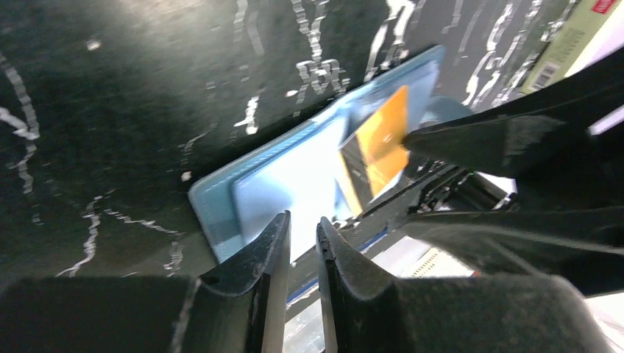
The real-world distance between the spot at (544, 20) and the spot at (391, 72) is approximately 22.2 centimetres.
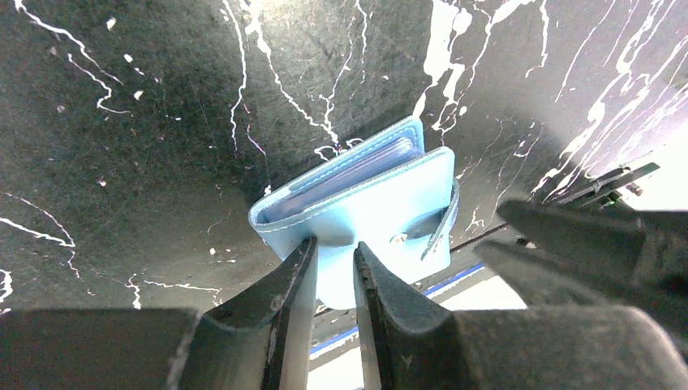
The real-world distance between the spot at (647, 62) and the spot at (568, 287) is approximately 16.7 centimetres.
